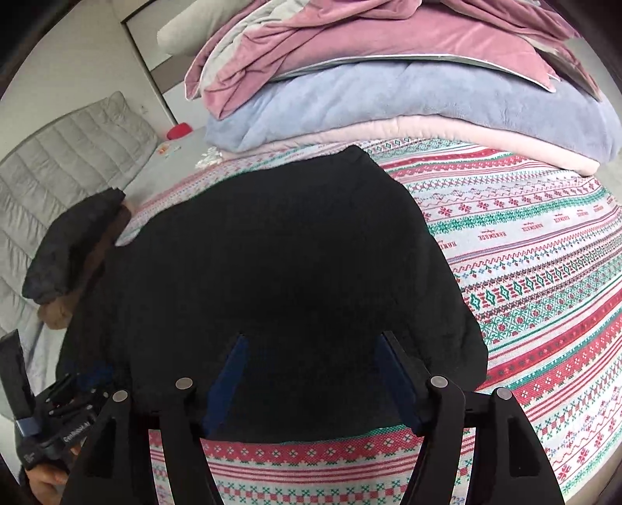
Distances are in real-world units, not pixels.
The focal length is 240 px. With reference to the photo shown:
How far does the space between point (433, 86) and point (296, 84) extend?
10.04 inches

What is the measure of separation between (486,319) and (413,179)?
221 millimetres

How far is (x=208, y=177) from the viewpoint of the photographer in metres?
0.531

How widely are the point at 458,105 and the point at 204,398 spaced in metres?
0.459

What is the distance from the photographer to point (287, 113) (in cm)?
40.2

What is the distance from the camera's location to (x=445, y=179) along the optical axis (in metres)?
0.291

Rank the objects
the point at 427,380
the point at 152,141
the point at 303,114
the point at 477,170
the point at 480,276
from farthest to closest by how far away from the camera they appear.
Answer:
the point at 152,141
the point at 303,114
the point at 477,170
the point at 480,276
the point at 427,380

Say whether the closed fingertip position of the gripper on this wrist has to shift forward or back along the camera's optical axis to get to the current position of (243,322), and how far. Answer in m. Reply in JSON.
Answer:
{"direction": "forward", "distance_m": 0.111}

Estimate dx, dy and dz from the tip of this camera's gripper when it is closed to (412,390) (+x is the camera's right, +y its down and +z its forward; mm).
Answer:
(34, 6, -59)

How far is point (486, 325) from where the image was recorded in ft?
0.558

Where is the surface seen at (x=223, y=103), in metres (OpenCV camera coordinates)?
(-0.182, -0.337, 0.384)

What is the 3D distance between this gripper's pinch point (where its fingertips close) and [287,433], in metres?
0.105

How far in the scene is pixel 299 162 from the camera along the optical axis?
381 mm

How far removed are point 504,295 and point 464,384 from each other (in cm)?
11.2

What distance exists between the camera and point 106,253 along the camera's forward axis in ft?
1.452

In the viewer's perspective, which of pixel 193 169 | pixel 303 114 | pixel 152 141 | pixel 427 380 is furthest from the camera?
pixel 152 141

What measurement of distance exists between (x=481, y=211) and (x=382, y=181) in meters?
0.136

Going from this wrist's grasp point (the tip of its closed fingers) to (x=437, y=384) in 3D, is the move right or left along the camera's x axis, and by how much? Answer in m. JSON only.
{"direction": "right", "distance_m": 0.043}

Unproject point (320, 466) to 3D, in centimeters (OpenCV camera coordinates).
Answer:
(0.6, 15.7, 14.3)

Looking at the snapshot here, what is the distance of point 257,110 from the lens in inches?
16.08

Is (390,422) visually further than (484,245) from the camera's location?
No

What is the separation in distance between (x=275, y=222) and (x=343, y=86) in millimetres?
282

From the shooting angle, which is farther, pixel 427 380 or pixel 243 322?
pixel 243 322

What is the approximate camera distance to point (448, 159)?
31.7cm

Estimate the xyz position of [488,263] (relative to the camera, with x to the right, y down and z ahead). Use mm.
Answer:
(183, -5, 203)

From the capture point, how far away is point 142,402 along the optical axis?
6.0cm

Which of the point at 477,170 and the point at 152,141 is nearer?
the point at 477,170
